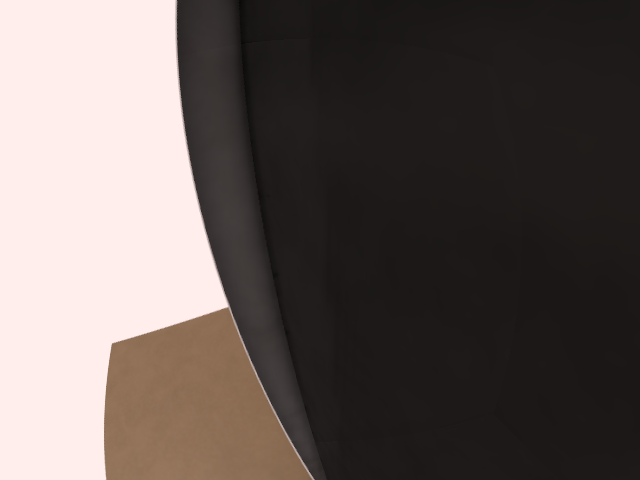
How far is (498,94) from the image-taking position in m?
0.068

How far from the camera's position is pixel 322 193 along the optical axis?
21.4 centimetres

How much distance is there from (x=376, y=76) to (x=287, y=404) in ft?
2.718

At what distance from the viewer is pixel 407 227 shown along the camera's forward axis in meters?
0.137

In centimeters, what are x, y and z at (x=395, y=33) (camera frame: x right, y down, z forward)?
(3.8, -10.3, 9.5)

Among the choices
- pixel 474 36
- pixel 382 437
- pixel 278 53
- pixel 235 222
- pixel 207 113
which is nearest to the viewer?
pixel 474 36

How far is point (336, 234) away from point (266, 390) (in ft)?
1.939

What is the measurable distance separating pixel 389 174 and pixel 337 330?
0.192 meters

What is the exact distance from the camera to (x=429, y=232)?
123 millimetres

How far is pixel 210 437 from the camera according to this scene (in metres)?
1.750

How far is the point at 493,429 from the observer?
9.9cm

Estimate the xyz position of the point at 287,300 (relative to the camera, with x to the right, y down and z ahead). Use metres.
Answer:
(-0.056, 0.105, 0.435)

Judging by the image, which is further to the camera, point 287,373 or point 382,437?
point 287,373

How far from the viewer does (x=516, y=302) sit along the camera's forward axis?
0.085 meters

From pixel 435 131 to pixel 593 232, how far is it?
7.9 centimetres

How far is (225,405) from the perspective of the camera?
2.096m

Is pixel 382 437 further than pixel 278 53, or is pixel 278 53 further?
pixel 382 437

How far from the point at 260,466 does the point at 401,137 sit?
2.484m

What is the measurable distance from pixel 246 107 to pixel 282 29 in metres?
0.179

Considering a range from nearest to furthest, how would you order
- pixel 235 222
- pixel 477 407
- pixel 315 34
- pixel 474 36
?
1. pixel 474 36
2. pixel 477 407
3. pixel 315 34
4. pixel 235 222

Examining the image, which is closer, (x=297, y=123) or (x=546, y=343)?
(x=546, y=343)

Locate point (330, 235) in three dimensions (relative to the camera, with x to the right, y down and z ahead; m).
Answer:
(0.009, -0.004, 0.223)

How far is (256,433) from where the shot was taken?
1.835 meters
